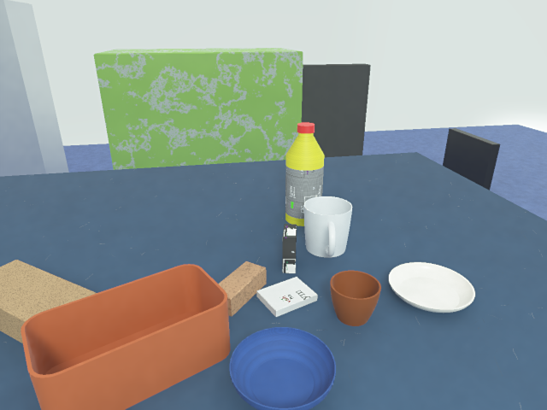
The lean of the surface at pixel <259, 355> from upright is 54°.
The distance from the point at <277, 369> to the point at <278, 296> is 11.5 cm.
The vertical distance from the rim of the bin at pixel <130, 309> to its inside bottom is 6.7 cm.
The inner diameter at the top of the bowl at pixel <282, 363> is 10.0 cm.
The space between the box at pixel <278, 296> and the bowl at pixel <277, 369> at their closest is 5.4 cm.
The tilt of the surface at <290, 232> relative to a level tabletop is 1°.
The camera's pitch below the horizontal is 24°.
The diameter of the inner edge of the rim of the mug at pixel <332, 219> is 7.3 cm.
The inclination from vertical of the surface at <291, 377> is 90°.
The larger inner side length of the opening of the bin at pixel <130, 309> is 17.8 cm.
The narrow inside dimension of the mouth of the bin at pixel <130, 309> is 9.0 cm.
